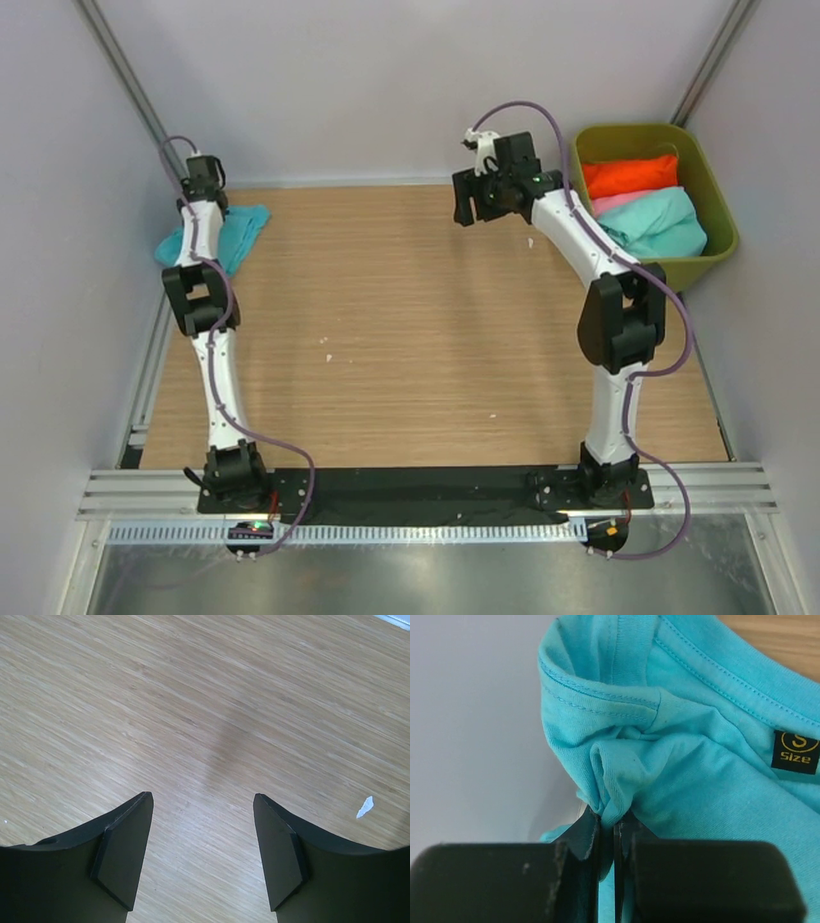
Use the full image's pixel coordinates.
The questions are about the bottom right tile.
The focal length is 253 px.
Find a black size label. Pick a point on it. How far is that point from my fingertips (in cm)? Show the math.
Where the fingertips would meet: at (609, 801), depth ≈ 14.9 cm
Black size label: at (796, 751), depth ≈ 10.8 cm
Forward = object depth - fingertip depth = 10.8 - 14.9 = -4.1 cm
Right of the fingertips ≈ 8.2 cm
Down from the fingertips ≈ -2.6 cm
Distance = sqrt(forward^2 + right^2 + down^2) = sqrt((-4.1)^2 + 8.2^2 + (-2.6)^2) = 9.5 cm
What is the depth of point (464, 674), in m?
0.12
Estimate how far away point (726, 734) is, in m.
0.12
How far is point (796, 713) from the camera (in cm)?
10.6
